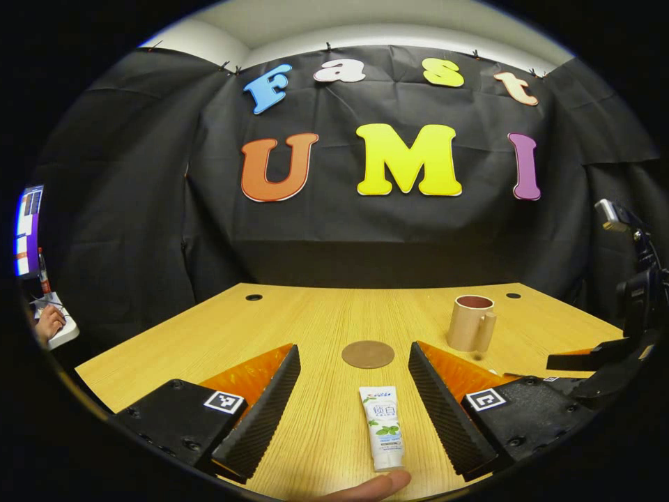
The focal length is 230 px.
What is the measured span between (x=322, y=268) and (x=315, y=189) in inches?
11.13

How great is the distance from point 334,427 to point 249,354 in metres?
0.20

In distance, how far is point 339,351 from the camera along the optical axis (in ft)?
1.11

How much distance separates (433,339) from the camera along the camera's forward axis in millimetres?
352

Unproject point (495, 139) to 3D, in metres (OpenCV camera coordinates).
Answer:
(0.555, -0.467, 0.544)

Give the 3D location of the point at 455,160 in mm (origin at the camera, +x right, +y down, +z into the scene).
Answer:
(385, -345, 596)

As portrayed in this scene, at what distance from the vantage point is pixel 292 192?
0.68m

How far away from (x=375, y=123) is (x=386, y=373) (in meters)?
0.78

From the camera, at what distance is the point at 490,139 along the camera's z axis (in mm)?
553

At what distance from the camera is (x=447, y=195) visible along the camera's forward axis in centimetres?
61.6

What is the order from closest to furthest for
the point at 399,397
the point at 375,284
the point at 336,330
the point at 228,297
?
the point at 399,397
the point at 336,330
the point at 228,297
the point at 375,284

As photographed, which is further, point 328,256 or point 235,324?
point 328,256

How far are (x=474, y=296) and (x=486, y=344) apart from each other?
4.29 inches

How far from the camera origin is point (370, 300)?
579 millimetres

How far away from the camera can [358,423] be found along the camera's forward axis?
0.18 m

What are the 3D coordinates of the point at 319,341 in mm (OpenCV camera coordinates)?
(-30, 184, 372)

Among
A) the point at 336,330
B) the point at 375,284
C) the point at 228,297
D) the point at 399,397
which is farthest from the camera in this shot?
the point at 375,284

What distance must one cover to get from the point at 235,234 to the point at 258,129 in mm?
449

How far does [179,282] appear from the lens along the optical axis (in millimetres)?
655

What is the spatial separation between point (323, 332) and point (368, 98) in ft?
2.79

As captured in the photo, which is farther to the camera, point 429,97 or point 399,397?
point 429,97

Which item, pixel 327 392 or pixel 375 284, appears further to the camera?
pixel 375 284

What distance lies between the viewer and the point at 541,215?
0.51 metres
